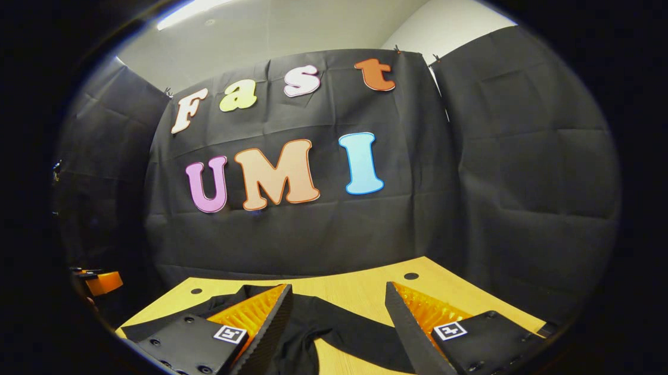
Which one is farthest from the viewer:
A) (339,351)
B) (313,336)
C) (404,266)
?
(404,266)

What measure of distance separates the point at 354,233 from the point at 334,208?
149mm

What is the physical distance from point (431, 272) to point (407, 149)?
0.588 meters

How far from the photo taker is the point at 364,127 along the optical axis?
33.75 inches

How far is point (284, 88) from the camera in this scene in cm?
87.3

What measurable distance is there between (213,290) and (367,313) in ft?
1.841

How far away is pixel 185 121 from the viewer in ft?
2.685

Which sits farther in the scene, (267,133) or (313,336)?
(267,133)

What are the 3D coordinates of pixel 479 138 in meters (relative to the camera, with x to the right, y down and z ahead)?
(0.666, -0.290, 0.708)

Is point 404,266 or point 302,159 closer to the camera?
point 404,266

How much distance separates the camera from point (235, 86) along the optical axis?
0.858m

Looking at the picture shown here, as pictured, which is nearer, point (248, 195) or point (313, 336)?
point (313, 336)

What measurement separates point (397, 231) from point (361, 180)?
0.963 feet

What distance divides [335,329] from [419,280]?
34.4 centimetres

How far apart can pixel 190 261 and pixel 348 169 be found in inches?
38.43

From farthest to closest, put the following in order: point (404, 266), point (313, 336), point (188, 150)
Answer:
point (188, 150) → point (404, 266) → point (313, 336)

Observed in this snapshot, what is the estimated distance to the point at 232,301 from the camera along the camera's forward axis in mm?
461

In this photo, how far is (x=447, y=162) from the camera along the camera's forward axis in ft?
2.724

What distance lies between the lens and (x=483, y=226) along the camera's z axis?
2.303 feet

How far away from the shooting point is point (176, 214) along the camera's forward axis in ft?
2.569

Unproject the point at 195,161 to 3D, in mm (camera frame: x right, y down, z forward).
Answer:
(-704, -181, 824)

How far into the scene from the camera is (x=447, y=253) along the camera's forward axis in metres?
0.785

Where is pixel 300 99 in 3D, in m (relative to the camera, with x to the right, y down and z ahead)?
(-0.162, -0.499, 0.870)
